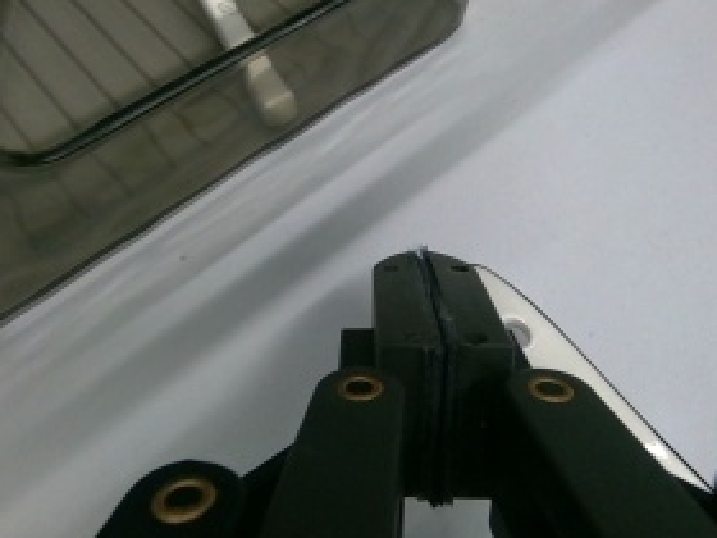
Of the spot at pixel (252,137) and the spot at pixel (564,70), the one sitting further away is the spot at pixel (564,70).
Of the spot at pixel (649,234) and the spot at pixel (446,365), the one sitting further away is the spot at pixel (649,234).
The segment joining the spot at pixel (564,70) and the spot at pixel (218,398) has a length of 120 mm.
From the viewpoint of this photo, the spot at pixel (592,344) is 115 mm away.
